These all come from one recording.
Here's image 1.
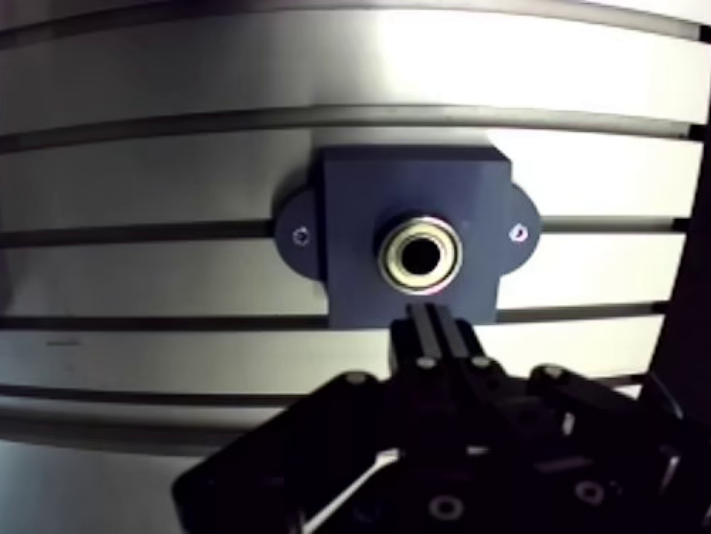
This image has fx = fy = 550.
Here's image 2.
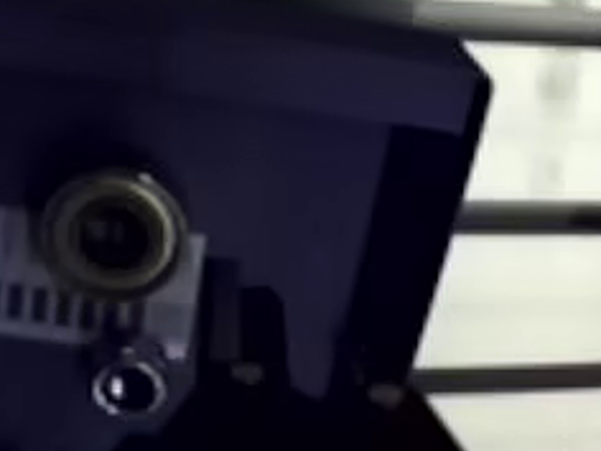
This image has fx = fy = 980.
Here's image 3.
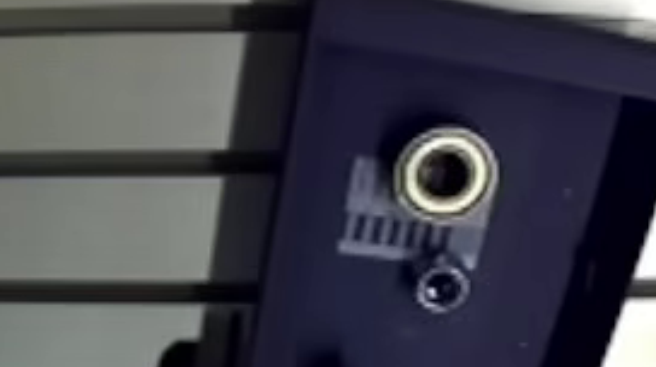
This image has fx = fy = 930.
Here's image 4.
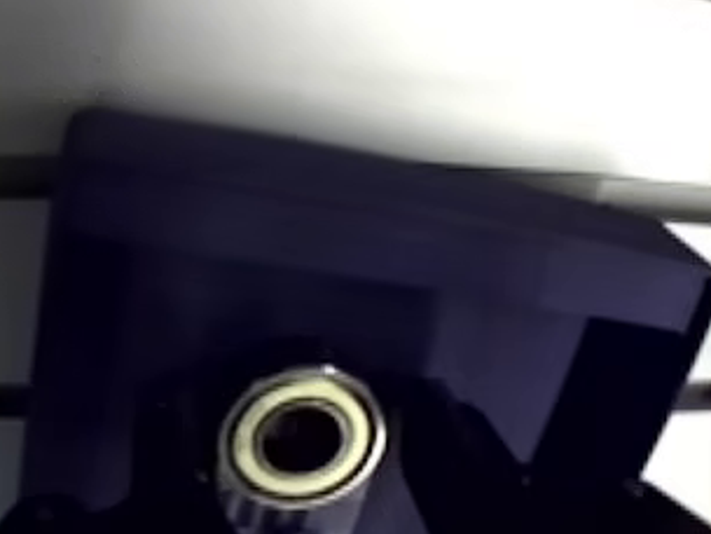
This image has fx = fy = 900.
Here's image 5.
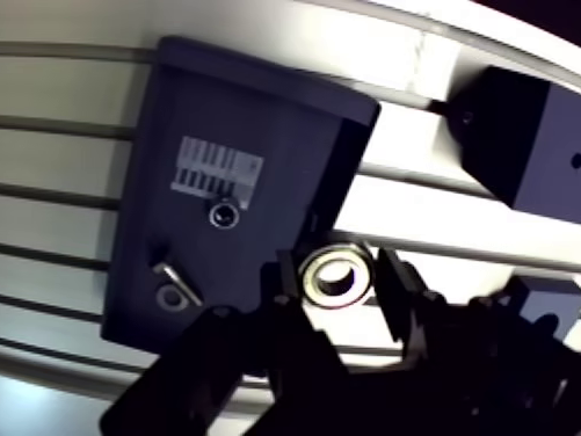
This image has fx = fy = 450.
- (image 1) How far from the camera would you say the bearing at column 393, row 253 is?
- The camera sees the bearing at column 393, row 253 at a depth of 21.6 cm.
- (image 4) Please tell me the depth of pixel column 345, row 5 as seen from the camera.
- The distance between the lens and pixel column 345, row 5 is 16.0 cm.
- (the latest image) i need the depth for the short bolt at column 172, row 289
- The short bolt at column 172, row 289 is at a depth of 29.9 cm.
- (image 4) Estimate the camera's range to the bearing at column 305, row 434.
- The range from the camera to the bearing at column 305, row 434 is 18.1 cm.
